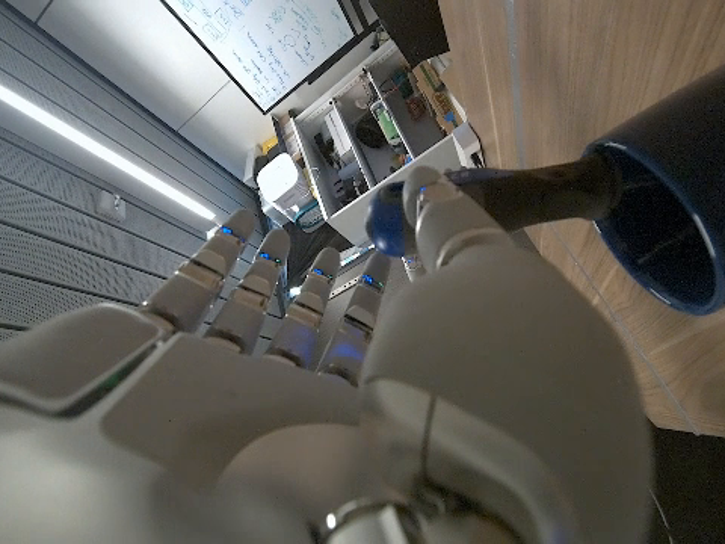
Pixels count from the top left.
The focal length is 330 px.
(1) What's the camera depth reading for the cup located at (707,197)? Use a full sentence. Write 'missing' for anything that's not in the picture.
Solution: The camera depth at the cup located at (707,197) is 12 centimetres.
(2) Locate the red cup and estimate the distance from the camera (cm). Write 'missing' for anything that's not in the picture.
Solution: missing
